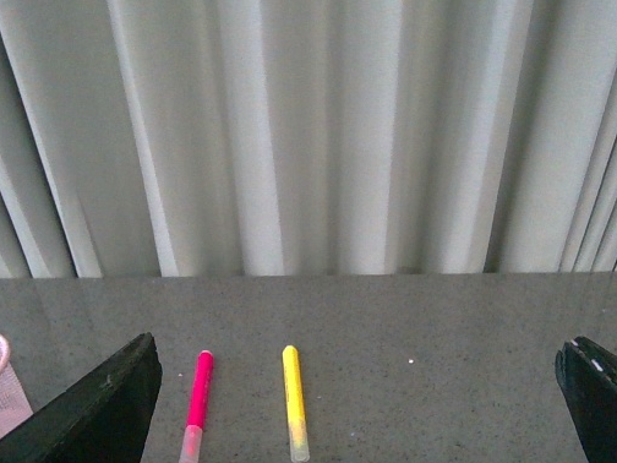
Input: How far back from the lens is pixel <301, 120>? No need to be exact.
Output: I'd say 602 mm.
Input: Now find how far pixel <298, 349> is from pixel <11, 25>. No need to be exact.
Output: Just about 449 mm.
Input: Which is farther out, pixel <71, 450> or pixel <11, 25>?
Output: Pixel <11, 25> is more distant.
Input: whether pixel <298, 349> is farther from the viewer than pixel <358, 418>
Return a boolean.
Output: true
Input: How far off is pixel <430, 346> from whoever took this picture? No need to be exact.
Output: About 535 mm.
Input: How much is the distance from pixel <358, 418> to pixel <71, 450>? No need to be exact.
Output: Somewhere around 411 mm.
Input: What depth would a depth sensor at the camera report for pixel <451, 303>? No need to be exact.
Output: Somewhere near 609 mm.
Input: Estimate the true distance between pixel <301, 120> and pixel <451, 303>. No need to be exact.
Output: Roughly 294 mm in a straight line.
